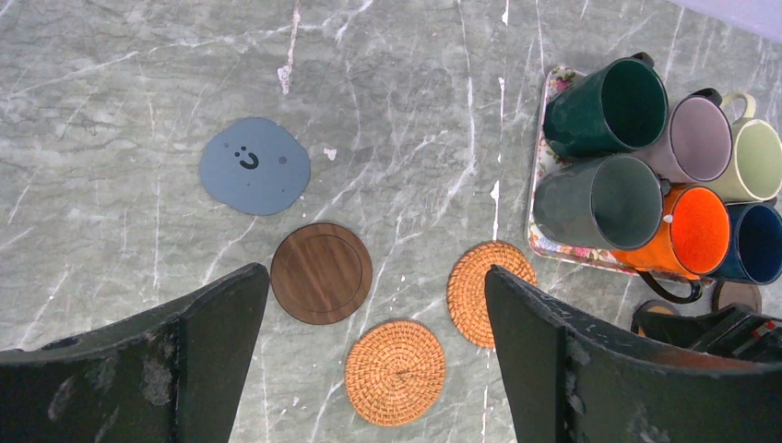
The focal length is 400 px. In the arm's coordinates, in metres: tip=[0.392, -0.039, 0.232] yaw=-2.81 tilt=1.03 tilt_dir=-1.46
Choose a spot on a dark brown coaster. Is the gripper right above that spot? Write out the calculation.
Dark brown coaster: pixel (322, 272)
Spot straight below the gripper: (301, 266)
Gap right in the image ≈ 0.020 m
Gap up in the image ≈ -0.005 m
Image right, in the arm's axes = (cos(yaw), sin(yaw)) = (cos(-2.81), sin(-2.81)) = (-0.946, -0.326)
Image up, in the arm's axes = (-sin(yaw), cos(yaw)) = (0.326, -0.946)
Move = gap right × image right + gap up × image up = 0.020 × (-0.946, -0.326) + (-0.005) × (0.326, -0.946) = (-0.021, -0.002) m
New position = tip + move = (0.392, -0.039) + (-0.021, -0.002) = (0.371, -0.041) m
Length of the move = √((-0.021)² + (-0.002)²) = 0.021 m
Lined up (within 0.02 m)? 0.021 ≥ 0.02, so no
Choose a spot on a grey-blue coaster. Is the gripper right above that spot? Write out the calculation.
Grey-blue coaster: pixel (254, 166)
Spot straight below the gripper: (301, 266)
Gap right in the image ≈ -0.042 m
Gap up in the image ≈ 0.085 m
Image right, in the arm's axes = (cos(yaw), sin(yaw)) = (cos(-2.81), sin(-2.81)) = (-0.946, -0.326)
Image up, in the arm's axes = (-sin(yaw), cos(yaw)) = (0.326, -0.946)
Move = gap right × image right + gap up × image up = -0.042 × (-0.946, -0.326) + 0.085 × (0.326, -0.946) = (0.067, -0.067) m
New position = tip + move = (0.392, -0.039) + (0.067, -0.067) = (0.459, -0.106) m
Length of the move = √(0.067² + (-0.067)²) = 0.095 m
Lined up (within 0.02 m)? 0.095 ≥ 0.02, so no
